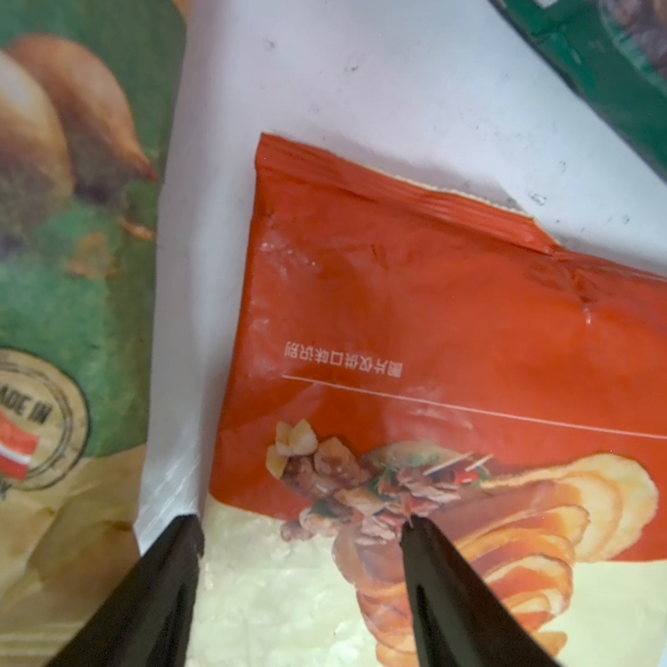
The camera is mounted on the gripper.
### I'm aiming for the bag located at (476, 378): left or right from here? Use a full sentence.
To reach the bag located at (476, 378), the hand has to go right.

### Along the line the hand is pointing, how far ahead of the fingertips does the bag located at (476, 378) lie? Use a full sentence.
To be level with the bag located at (476, 378), the gripper must still advance 2.5 cm.

